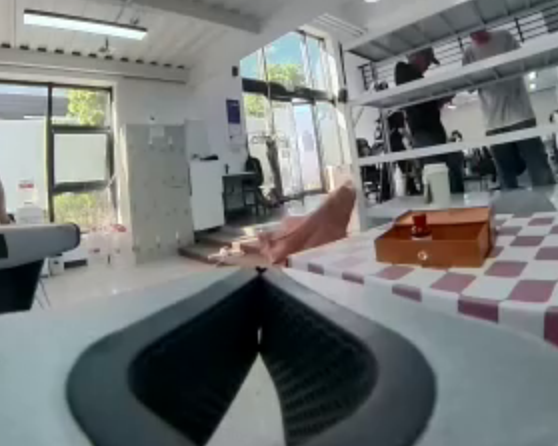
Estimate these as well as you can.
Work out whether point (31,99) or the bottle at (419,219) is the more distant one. point (31,99)
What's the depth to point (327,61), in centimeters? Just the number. 680.5
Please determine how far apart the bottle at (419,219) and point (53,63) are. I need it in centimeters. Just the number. 455.1
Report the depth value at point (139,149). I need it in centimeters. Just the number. 376.2
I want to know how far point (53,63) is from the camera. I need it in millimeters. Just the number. 3046
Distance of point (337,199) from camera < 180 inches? Yes.
